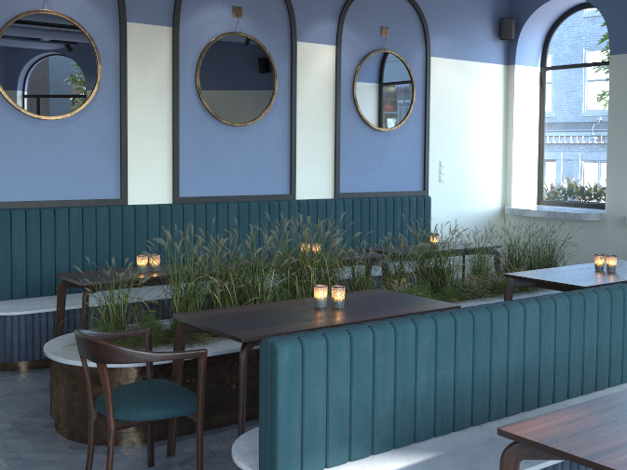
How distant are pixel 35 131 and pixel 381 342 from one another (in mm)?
4351

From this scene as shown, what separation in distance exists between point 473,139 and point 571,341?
5.86 metres

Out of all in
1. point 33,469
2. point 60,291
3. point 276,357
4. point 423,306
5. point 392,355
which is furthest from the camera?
point 60,291

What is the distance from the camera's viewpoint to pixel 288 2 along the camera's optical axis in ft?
25.6

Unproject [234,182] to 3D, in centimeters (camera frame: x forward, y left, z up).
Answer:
(765, 73, 48)

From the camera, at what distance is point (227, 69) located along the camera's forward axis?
24.6ft

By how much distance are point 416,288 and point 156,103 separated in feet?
9.27

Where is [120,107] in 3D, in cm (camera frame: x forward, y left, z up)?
(693, 160, 106)

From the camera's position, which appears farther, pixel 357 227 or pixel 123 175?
pixel 357 227

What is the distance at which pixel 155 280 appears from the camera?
19.2 ft

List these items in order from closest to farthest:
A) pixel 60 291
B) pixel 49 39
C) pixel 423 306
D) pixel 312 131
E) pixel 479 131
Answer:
pixel 423 306
pixel 60 291
pixel 49 39
pixel 312 131
pixel 479 131

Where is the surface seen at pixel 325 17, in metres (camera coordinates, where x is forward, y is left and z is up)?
(8.08, -0.12, 2.15)

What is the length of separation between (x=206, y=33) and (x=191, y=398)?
433 cm

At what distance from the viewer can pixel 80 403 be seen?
4591 mm

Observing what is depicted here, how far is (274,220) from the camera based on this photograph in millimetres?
7845

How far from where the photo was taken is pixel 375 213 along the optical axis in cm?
858

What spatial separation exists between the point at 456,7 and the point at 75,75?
4467 mm

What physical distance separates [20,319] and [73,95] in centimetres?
185

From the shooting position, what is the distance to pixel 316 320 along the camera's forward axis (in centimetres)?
423

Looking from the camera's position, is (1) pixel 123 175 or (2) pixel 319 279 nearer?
(2) pixel 319 279

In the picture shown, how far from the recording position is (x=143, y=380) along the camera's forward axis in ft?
15.0

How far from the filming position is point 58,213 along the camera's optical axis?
6.64 m

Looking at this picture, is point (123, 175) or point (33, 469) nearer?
point (33, 469)
